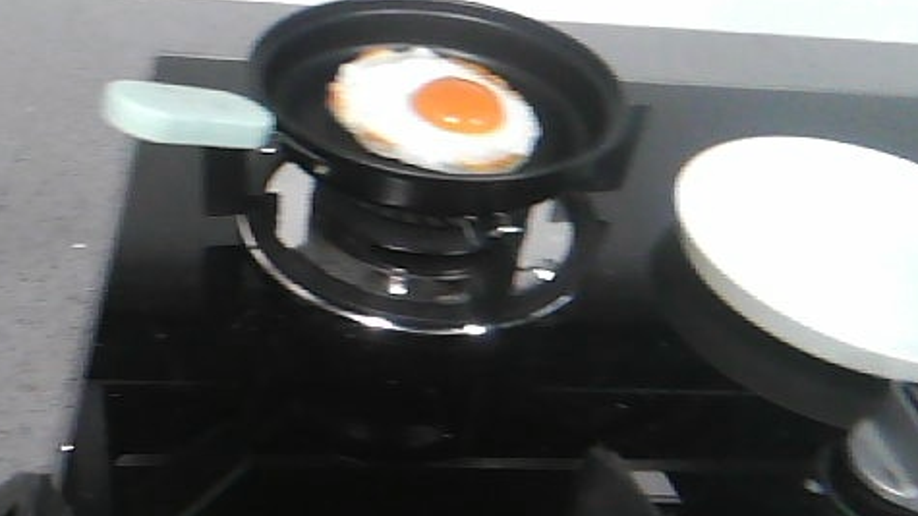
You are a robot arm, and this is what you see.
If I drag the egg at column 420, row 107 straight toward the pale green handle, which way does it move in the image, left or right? left
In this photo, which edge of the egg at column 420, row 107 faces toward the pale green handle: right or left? left
